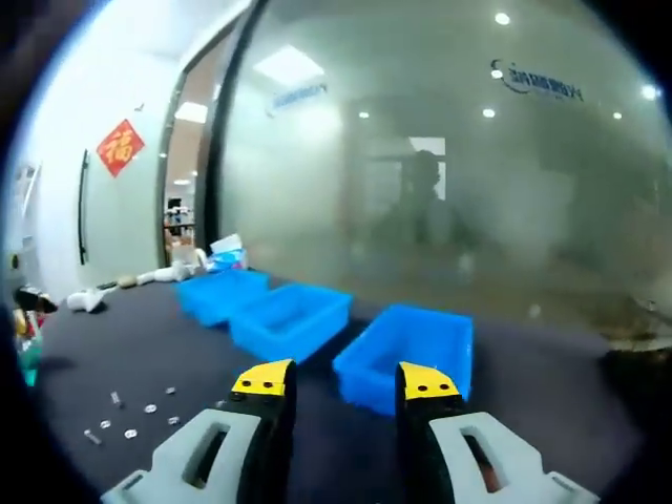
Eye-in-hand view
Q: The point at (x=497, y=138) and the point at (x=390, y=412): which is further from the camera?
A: the point at (x=497, y=138)
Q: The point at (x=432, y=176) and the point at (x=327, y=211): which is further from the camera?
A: the point at (x=327, y=211)
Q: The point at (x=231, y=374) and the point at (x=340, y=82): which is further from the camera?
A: the point at (x=340, y=82)
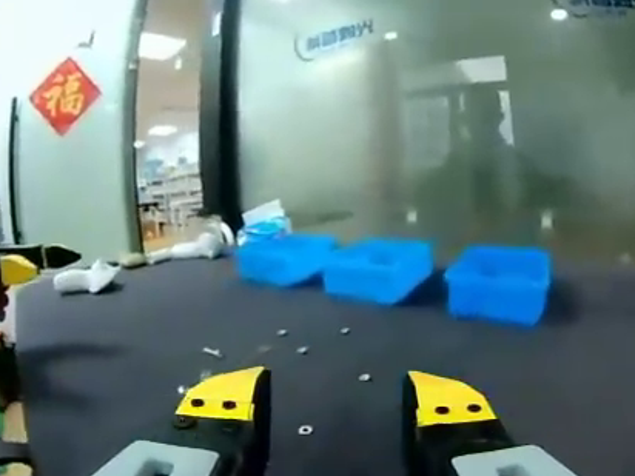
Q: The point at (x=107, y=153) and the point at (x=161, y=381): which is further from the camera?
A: the point at (x=107, y=153)
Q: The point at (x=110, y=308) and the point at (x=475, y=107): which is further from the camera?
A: the point at (x=475, y=107)
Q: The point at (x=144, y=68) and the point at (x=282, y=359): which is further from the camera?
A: the point at (x=144, y=68)
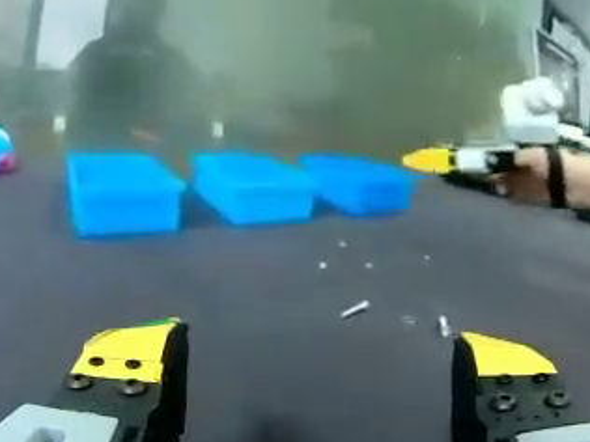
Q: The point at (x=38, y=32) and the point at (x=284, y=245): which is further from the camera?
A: the point at (x=38, y=32)
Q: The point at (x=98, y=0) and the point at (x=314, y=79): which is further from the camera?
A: the point at (x=314, y=79)
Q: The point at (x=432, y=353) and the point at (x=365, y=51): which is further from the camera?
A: the point at (x=365, y=51)
